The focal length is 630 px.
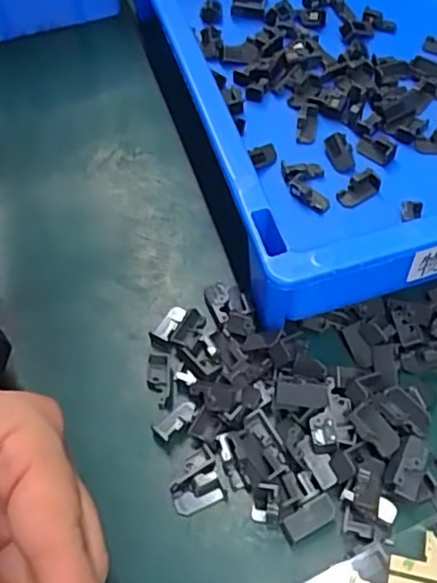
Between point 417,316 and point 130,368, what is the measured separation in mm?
138

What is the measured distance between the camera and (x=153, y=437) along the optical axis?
27.7cm

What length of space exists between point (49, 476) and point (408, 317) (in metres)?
0.185

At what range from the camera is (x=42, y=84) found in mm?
409

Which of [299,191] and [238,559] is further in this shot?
[299,191]

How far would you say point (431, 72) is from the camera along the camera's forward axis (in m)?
0.358

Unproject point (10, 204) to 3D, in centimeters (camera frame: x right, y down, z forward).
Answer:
(-11.3, -4.8, 34.8)

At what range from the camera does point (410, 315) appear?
0.296m

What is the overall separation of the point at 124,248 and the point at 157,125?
9.6cm

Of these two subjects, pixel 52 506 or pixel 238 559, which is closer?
pixel 52 506

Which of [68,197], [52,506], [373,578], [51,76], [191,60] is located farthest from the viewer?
[51,76]

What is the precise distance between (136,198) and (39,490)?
0.681 ft

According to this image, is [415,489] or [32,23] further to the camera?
[32,23]

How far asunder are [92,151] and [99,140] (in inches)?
0.42

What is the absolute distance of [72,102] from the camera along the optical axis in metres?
0.396

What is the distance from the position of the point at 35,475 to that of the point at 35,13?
1.115 ft

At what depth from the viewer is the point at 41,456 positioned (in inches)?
7.14

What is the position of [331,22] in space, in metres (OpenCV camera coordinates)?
(0.071, -0.170, 0.393)

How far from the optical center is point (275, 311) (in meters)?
0.291

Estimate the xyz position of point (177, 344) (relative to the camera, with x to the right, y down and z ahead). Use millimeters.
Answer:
(-19, 24, 291)

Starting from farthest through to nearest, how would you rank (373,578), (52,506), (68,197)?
(68,197) > (373,578) > (52,506)

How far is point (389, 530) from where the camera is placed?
244 millimetres

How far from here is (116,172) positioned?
366mm
